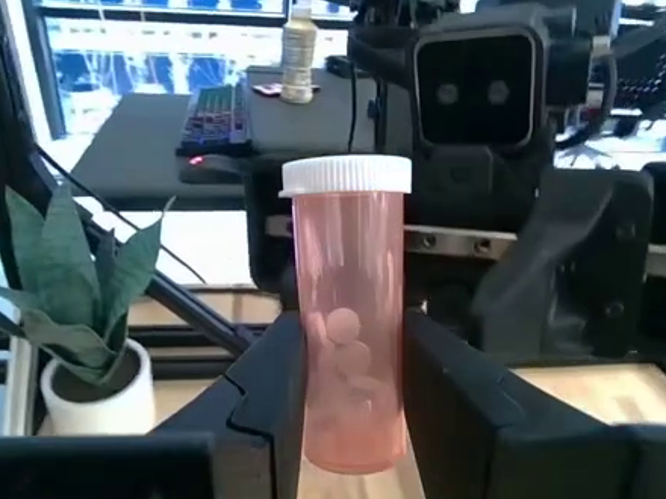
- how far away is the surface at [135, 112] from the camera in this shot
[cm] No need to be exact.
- It's roughly 117 centimetres from the lens.
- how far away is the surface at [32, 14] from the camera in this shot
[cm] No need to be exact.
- It's roughly 314 centimetres from the lens.
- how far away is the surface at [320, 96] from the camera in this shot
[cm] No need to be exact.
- It's roughly 111 centimetres from the lens.
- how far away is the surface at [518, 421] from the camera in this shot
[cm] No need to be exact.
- It's roughly 6 centimetres from the lens.
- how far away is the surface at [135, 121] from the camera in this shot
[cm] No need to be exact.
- It's roughly 111 centimetres from the lens.
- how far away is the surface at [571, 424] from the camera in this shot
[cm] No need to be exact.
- It's roughly 6 centimetres from the lens.
